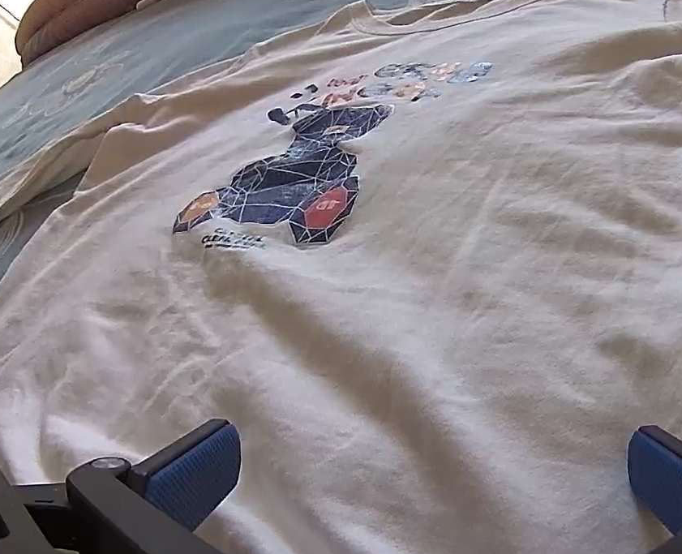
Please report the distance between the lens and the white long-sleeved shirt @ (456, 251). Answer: 218 mm
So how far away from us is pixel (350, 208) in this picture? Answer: 260 mm
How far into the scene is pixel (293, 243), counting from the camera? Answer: 261 mm
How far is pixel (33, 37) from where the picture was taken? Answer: 1380 mm
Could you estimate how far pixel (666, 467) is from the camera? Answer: 105 mm
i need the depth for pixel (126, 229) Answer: 330 mm
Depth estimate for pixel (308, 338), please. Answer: 207 mm
